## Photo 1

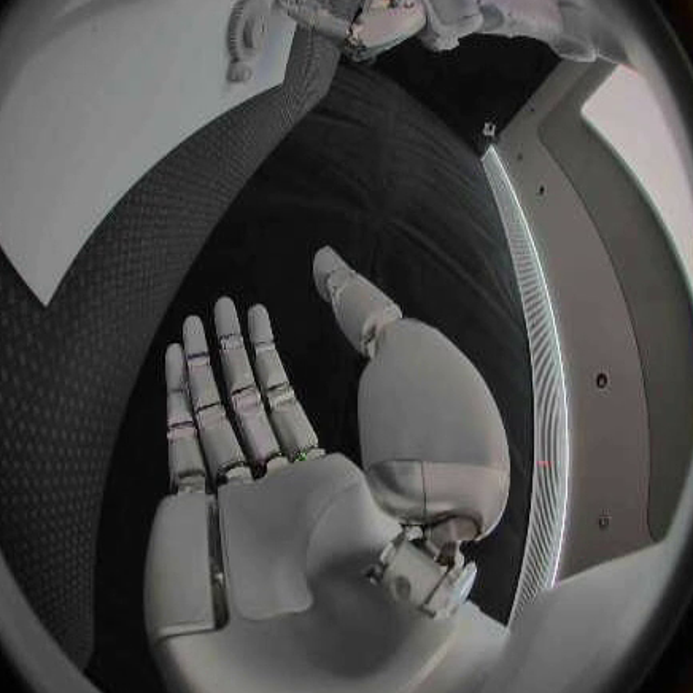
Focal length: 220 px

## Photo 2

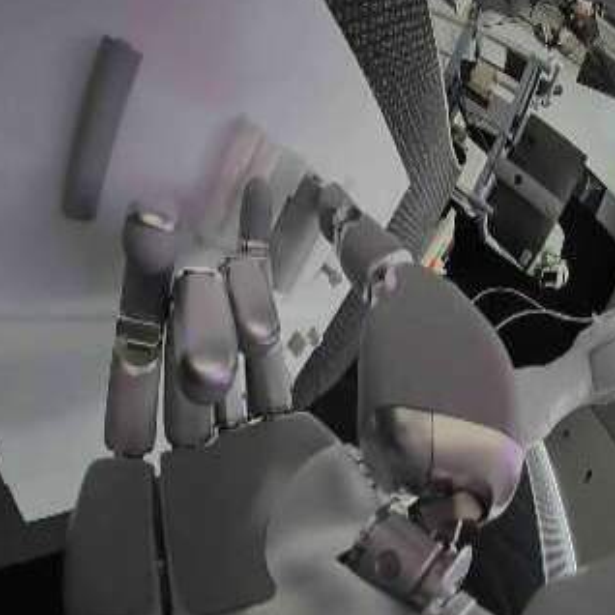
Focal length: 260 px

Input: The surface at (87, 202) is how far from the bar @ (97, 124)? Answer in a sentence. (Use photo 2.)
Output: The actual distance between the bar @ (97, 124) and the surface at (87, 202) is close to 2.3 cm.
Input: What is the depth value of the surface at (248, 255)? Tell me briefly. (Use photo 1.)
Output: The depth of the surface at (248, 255) is 28.5 cm.
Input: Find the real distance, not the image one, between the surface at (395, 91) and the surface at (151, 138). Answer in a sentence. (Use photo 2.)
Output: The vector from the surface at (395, 91) to the surface at (151, 138) has a length of 19.8 cm.
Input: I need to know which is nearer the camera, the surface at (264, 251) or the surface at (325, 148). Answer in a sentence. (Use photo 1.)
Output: Checking the surface at (264, 251) against the surface at (325, 148), the one with less depth is the surface at (264, 251).
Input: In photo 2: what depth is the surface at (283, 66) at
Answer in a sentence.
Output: The distance between the lens and the surface at (283, 66) is 10.2 cm.
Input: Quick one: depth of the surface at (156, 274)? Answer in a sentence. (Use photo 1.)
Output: As far as I can tell, the surface at (156, 274) is 15.9 cm from the camera.
